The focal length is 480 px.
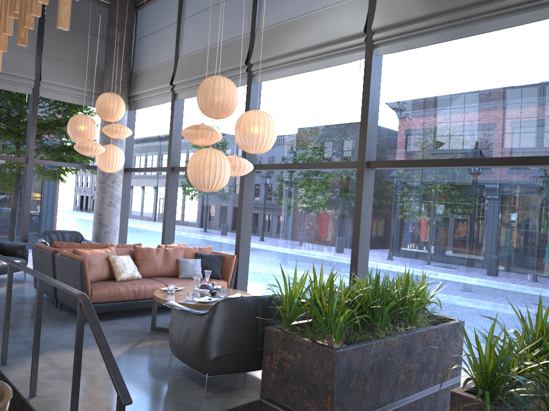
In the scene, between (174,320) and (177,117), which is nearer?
(174,320)

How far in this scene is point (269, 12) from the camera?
658cm

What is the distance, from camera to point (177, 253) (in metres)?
6.58

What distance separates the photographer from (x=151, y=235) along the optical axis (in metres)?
28.4

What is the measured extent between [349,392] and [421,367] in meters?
0.93

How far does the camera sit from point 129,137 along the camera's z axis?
965cm

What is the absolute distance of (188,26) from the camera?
26.6 ft

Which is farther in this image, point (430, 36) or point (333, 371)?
point (430, 36)

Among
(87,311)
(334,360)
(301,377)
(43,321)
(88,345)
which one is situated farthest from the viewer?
(43,321)

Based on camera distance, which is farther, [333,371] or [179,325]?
[179,325]

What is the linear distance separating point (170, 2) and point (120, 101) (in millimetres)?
2246

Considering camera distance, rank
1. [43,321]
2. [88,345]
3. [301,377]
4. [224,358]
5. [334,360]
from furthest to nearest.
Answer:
[43,321] > [88,345] > [224,358] > [301,377] > [334,360]

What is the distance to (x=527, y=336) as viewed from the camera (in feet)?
9.73

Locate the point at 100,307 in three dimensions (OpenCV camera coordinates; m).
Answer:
(-1.97, 1.16, 5.38)

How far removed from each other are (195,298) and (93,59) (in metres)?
6.48

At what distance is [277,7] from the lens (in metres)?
6.47

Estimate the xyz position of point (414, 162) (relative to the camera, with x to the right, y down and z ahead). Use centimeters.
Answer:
(142, -44, 485)

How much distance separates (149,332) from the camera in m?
5.17

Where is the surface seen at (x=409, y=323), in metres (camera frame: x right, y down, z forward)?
(1.09, 0.96, 3.84)

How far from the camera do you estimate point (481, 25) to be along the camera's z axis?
4400mm

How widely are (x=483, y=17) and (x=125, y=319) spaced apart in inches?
196

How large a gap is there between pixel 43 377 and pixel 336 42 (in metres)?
4.58

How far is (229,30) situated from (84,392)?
219 inches
